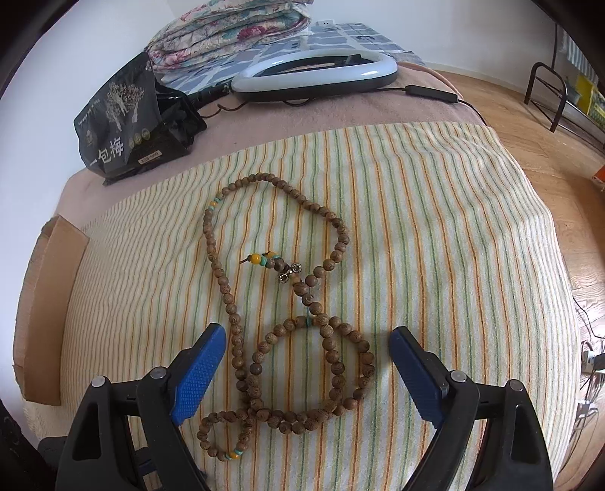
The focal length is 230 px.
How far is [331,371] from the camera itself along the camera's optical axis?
0.10 metres

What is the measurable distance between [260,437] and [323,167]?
184mm

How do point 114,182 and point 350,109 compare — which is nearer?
point 350,109

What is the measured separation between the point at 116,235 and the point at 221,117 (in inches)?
8.14

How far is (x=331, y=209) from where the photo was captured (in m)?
0.15

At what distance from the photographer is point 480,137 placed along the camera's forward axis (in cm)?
15.2

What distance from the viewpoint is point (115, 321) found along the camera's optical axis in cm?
14.9

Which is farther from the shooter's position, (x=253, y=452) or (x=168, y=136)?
(x=168, y=136)

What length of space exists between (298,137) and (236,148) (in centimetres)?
6.8

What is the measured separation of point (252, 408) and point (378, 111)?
0.27 m

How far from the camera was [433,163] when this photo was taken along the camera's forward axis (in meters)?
0.15

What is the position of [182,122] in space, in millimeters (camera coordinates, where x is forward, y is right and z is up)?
(218, -149, 171)

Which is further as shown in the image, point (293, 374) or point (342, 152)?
point (342, 152)

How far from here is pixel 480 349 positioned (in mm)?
93

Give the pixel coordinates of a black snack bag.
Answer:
[120, 128]

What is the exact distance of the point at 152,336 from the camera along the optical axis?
13.7 centimetres

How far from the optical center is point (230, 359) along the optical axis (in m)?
0.12

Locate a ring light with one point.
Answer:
(314, 72)

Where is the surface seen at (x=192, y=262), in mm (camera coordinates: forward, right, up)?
(154, -80, 0)
